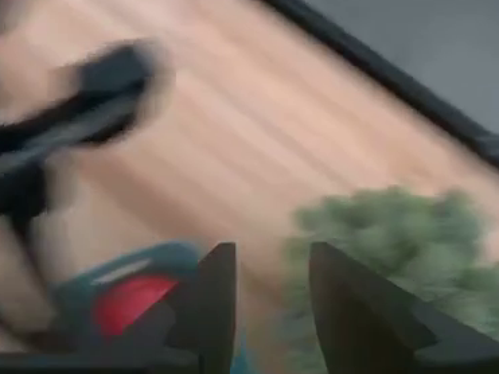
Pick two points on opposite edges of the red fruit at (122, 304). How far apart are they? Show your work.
Actual size ≈ 4.4 cm
Edge pixels: (98, 325), (156, 276)
Size in pixels = √((156 − 98)² + (325 − 276)²) = 76 px
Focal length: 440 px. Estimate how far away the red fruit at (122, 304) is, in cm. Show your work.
Distance = focal length × actual size ÷ size in pixels = 440 × 4.4 ÷ 76 = 25.5 cm
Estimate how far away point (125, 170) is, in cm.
35.5
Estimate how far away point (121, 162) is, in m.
0.357
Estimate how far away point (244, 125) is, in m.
0.399
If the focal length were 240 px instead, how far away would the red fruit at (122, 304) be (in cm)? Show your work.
Distance = focal length × actual size ÷ size in pixels = 240 × 4.4 ÷ 76 = 13.9 cm
